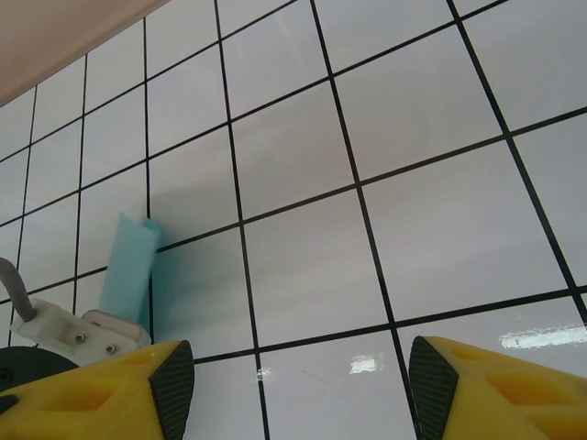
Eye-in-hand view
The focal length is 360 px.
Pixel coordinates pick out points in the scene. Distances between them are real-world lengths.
Operator: distance between pixel x=543, y=110 and pixel x=111, y=332? Tell me briefly.
Robot: The distance separating pixel x=543, y=110 and pixel x=111, y=332 is roughly 29.9 cm.
Operator: Estimate the depth separation of pixel x=179, y=140 relative to pixel x=543, y=110. Tell me briefly.
Robot: The range offset of pixel x=179, y=140 beyond pixel x=543, y=110 is 12.8 cm.
Operator: Work out how far pixel x=471, y=398 is from the camera's viewpoint. Tell me briefly.
Robot: Pixel x=471, y=398 has a depth from the camera of 6.2 cm.
Operator: From the camera's point of view, is pixel x=480, y=267 more than 40 cm away?
Robot: No.
Operator: Estimate how far from the lens pixel x=111, y=332 is. Tell me briefly.
Robot: Pixel x=111, y=332 lies at roughly 21.6 cm from the camera.
Operator: Work out how far pixel x=503, y=202 is from pixel x=471, y=398. Tell me briefly.
Robot: The distance separating pixel x=503, y=202 and pixel x=471, y=398 is roughly 19.2 cm.
Operator: What distance is pixel x=503, y=202 from the camera at? Tell me briefly.
Robot: The distance between the lens and pixel x=503, y=202 is 22.0 cm.
